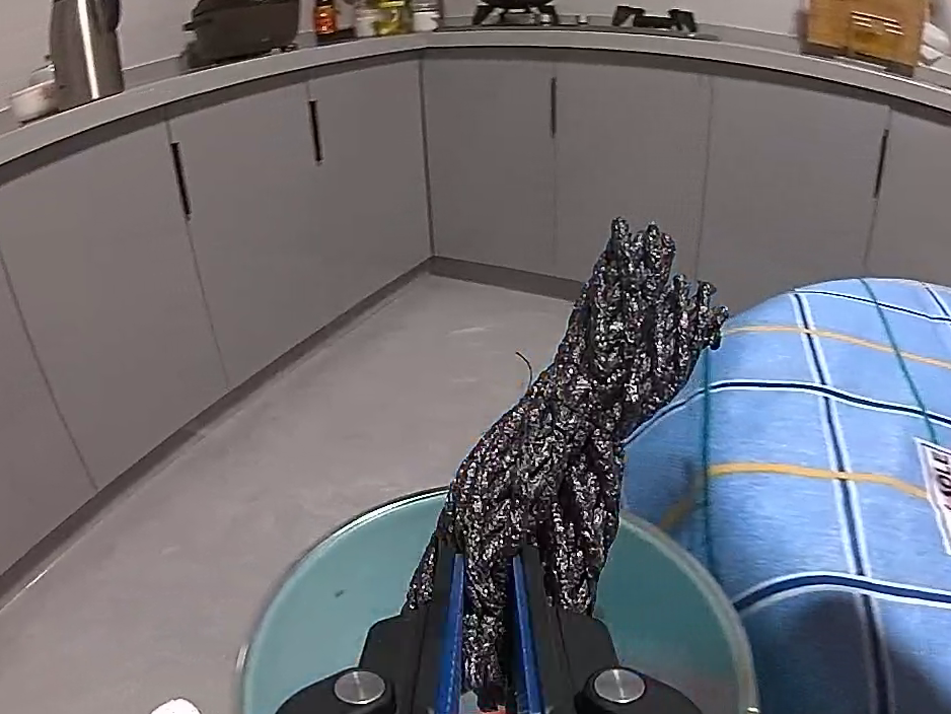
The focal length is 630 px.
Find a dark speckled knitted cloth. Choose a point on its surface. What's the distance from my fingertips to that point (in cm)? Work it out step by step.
Where the fingertips would meet: at (482, 576), depth: about 13.1 cm
Dark speckled knitted cloth: at (541, 476), depth: about 12.6 cm
Ahead = object depth - fingertip depth = 12.6 - 13.1 = -0.5 cm
Right of the fingertips: about 1.2 cm
Down from the fingertips: about -2.2 cm
Total distance = sqrt(ahead^2 + right^2 + down^2) = sqrt((-0.5)^2 + 1.2^2 + (-2.2)^2) = 2.6 cm
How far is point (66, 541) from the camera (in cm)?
103.1
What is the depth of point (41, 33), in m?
1.036
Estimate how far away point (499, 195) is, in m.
1.681
